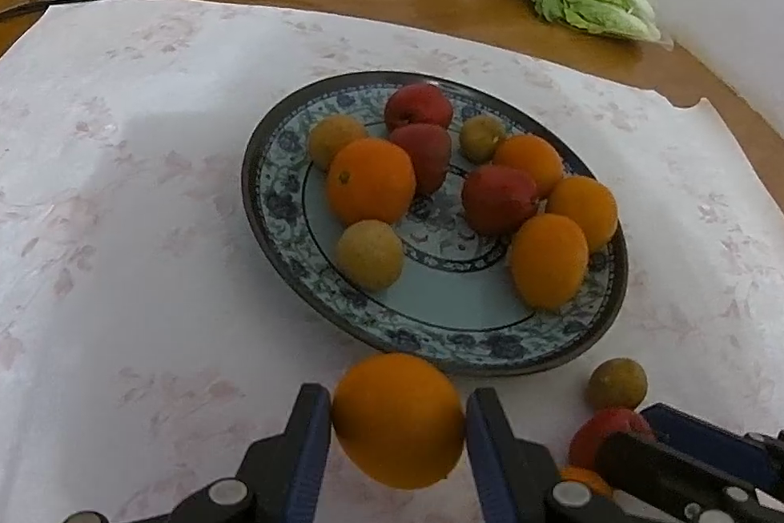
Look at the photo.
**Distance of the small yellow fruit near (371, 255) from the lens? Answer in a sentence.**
From where the picture was taken, the small yellow fruit near (371, 255) is about 17.0 centimetres away.

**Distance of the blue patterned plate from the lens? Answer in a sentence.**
From where the picture was taken, the blue patterned plate is about 18.7 centimetres away.

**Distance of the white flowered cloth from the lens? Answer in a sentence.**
From where the picture was taken, the white flowered cloth is about 14.6 centimetres away.

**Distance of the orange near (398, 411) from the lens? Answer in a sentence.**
From where the picture was taken, the orange near (398, 411) is about 11.4 centimetres away.

